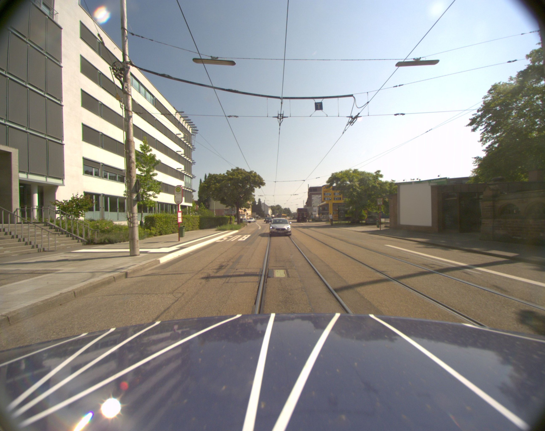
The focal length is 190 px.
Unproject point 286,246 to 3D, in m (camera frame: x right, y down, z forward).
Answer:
(0.70, 1.59, 10.63)

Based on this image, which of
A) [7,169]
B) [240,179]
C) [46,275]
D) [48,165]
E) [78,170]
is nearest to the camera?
[46,275]

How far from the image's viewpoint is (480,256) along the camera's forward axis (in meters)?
7.53

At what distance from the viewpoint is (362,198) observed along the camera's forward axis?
91.9 feet

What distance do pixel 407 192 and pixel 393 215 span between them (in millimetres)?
3161

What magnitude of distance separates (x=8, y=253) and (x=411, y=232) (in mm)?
23449

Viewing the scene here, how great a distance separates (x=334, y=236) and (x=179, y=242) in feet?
36.8

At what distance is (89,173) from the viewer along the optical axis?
19.5m

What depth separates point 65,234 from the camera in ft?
35.6

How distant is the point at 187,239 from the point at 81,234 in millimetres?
5842

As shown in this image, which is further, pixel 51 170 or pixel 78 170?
pixel 78 170

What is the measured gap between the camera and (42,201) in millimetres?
15113

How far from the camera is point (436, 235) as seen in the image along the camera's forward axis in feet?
42.5

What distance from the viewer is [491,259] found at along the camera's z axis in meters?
7.07

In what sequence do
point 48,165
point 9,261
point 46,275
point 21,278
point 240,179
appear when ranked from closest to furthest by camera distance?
point 21,278 → point 46,275 → point 9,261 → point 48,165 → point 240,179

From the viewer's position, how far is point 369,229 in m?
20.6

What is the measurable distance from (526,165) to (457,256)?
1801 centimetres

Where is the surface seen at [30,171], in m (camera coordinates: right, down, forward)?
(-16.73, -3.17, 13.16)

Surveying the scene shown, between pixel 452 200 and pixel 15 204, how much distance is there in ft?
88.1

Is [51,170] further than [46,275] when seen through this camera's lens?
Yes

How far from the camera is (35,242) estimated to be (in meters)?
9.00

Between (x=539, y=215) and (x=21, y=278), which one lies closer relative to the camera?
(x=21, y=278)

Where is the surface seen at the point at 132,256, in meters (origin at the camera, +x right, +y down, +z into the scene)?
(-5.57, 1.53, 7.57)
